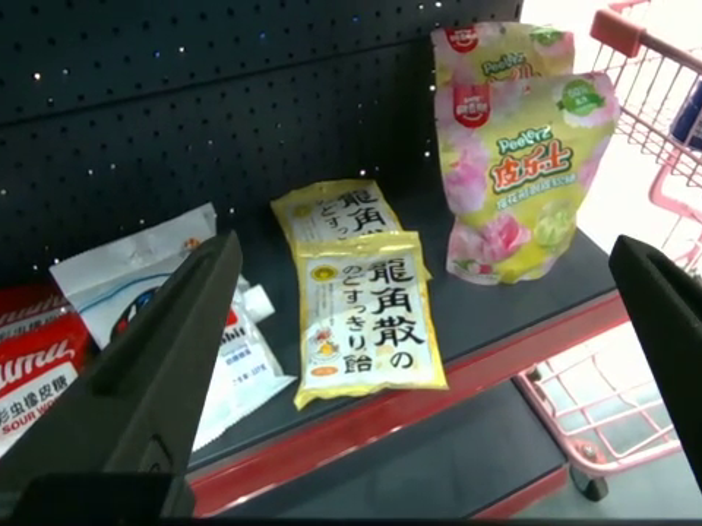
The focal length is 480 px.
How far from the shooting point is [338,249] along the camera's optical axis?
52.6 cm

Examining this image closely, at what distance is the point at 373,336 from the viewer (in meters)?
0.437

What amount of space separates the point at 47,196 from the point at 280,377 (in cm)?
30.9

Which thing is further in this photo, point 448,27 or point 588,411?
point 588,411

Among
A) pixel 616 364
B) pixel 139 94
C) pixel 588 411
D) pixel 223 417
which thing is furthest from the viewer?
pixel 616 364

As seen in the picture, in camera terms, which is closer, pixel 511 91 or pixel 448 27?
pixel 511 91

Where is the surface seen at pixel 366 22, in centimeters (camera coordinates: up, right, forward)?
(25.5, 1.7, 51.0)

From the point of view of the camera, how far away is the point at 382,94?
0.568 m

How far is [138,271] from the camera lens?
47.5 centimetres

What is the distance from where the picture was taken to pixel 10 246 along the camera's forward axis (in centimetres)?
53.0

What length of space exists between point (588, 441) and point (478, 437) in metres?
0.187

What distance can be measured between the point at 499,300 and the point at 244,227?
1.015 feet

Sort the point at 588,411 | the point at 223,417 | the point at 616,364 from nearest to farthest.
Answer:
the point at 223,417, the point at 588,411, the point at 616,364

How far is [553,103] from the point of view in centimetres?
41.8

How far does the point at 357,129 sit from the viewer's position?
1.922 feet

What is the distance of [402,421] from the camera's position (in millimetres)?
433

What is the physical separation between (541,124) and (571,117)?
28 mm

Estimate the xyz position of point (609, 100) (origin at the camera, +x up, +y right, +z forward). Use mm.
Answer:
(149, 236, 418)

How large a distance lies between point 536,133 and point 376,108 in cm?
21.8

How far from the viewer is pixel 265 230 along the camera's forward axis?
580mm

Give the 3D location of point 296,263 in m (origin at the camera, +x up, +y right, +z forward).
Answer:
(-0.001, -0.057, 0.520)

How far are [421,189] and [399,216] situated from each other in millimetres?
62

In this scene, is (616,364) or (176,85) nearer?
(176,85)
